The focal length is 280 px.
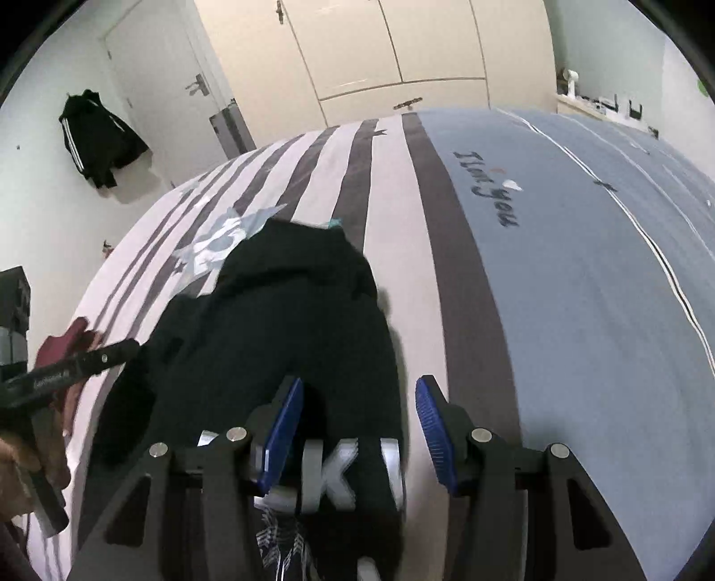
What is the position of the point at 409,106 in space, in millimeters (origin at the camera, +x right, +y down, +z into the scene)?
(236, -923, 983)

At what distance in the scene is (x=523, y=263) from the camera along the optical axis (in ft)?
0.610

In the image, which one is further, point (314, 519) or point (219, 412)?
point (219, 412)

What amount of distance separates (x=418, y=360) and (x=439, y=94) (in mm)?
1291

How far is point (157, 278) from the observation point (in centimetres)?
34.3

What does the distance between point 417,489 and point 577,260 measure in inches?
8.27

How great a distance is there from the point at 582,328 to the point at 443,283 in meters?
0.109

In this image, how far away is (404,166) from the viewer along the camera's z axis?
1.094ft

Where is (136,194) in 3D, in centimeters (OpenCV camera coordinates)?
(-178.2, -92.5, 153.0)

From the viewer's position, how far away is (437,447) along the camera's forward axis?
80mm

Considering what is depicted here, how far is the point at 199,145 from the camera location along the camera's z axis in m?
1.563

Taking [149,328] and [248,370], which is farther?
[149,328]

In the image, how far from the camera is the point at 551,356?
0.448 feet

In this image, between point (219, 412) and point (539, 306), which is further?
point (539, 306)

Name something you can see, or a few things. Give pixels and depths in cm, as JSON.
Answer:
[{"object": "black printed cotton T-shirt", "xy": [286, 340], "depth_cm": 12.9}]

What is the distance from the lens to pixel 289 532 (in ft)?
0.290

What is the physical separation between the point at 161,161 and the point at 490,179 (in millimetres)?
2508

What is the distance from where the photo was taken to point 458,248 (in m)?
0.213
